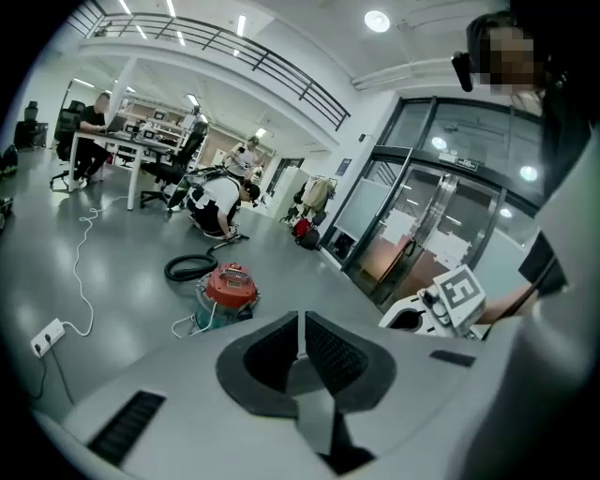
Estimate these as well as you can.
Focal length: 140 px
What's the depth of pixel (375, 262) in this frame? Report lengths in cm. Roughly 227.0 centimetres
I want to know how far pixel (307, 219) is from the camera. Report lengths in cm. Roughly 314.7 centimetres
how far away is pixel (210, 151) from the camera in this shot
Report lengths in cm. Roughly 573.5 centimetres
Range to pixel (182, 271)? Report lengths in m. Roughly 0.763 metres
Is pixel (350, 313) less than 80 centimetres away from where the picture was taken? No
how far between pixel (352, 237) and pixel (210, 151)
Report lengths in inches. Roughly 306.2 inches
